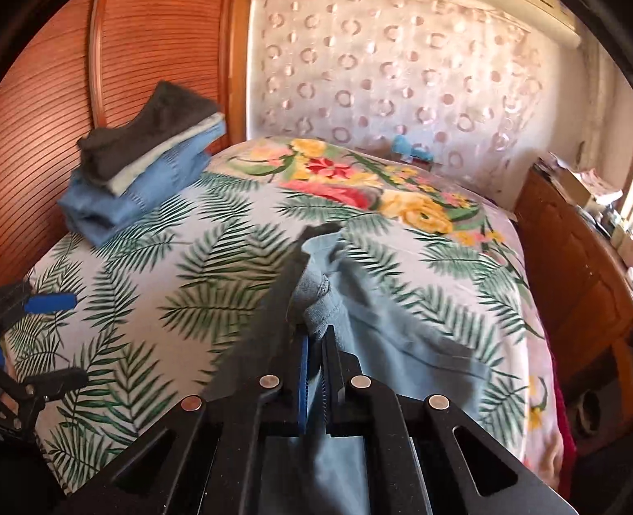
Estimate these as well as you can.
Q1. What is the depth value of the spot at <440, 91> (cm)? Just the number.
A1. 145.7

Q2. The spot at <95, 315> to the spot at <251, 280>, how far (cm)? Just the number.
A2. 18.1

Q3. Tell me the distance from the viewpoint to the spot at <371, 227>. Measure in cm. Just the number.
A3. 35.4

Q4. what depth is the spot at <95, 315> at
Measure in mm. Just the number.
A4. 201

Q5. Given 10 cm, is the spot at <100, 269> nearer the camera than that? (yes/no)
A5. no

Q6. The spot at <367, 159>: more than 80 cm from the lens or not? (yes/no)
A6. yes

